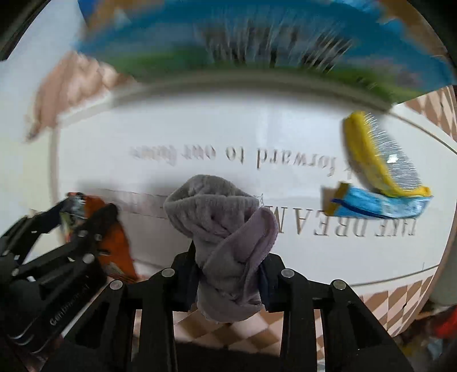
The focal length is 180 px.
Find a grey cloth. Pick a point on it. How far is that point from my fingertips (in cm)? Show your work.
Where the fingertips would meet: pixel (228, 242), depth ≈ 12.9 cm
Grey cloth: pixel (226, 229), depth ≈ 9.1 cm
Forward = object depth − fingertip depth = 9.1 − 12.9 = -3.8 cm
Right of the fingertips ≈ -0.2 cm
Down from the fingertips ≈ -1.8 cm
Distance = √(forward² + right² + down²) = √((-3.8)² + (-0.2)² + (-1.8)²) = 4.2 cm
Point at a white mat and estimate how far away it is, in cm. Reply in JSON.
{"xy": [286, 132], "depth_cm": 15.1}
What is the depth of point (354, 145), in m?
0.13
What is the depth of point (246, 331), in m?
0.20
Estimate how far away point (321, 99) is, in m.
0.14
